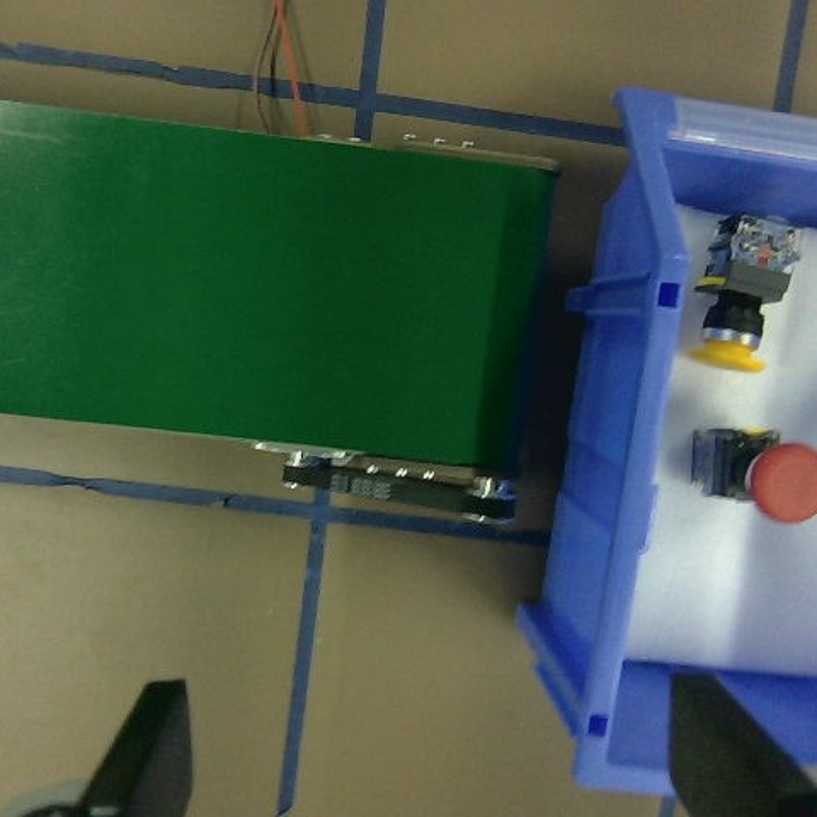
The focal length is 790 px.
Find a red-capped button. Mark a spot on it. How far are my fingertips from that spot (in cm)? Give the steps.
Where the fingertips would meet: at (424, 693), depth ≈ 16.0 cm
Red-capped button: at (792, 475), depth ≈ 36.6 cm
Forward = object depth - fingertip depth = 36.6 - 16.0 = 20.6 cm
Right of the fingertips ≈ 18.6 cm
Down from the fingertips ≈ -2.7 cm
Distance = √(forward² + right² + down²) = √(20.6² + 18.6² + (-2.7)²) = 27.9 cm
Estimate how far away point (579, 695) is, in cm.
35.7
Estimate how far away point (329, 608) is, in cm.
48.2
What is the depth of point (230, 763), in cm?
49.3
